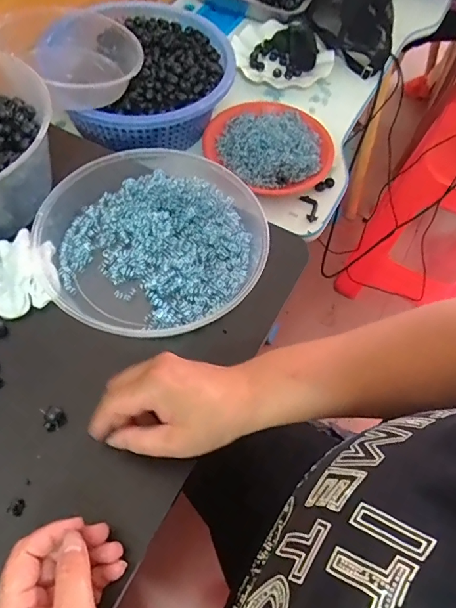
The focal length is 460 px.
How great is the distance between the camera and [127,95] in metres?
0.640

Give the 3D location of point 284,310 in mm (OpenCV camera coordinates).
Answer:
(160, 18, 1319)

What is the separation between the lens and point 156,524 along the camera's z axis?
0.371 metres

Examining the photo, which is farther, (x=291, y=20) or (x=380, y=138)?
(x=380, y=138)

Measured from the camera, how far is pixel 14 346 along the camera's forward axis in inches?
19.52

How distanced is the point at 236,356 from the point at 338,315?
0.926 metres

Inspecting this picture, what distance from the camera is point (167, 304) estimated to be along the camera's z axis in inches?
17.72

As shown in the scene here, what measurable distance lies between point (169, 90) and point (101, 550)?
55.4 cm

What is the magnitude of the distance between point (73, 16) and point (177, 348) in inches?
19.58

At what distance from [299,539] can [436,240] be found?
149.4 centimetres

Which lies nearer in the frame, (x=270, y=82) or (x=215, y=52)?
(x=215, y=52)

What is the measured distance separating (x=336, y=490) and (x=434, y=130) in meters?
1.068

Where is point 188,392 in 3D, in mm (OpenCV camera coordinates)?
(-29, 65, 341)

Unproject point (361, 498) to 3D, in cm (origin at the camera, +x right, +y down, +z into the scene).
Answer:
(7.0, 10.2, 24.3)

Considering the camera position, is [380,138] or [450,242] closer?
[380,138]

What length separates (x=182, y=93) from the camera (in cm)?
62.7

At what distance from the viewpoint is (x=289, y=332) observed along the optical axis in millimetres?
1322

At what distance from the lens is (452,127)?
104.8cm

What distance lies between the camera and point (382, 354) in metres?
0.366

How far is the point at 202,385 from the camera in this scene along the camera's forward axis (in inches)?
13.71

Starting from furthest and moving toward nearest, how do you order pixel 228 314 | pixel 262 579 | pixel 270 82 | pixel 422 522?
pixel 270 82
pixel 228 314
pixel 262 579
pixel 422 522

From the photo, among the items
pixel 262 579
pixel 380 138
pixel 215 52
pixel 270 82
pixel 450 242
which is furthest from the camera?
pixel 450 242

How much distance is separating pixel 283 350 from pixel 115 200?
26.4 cm
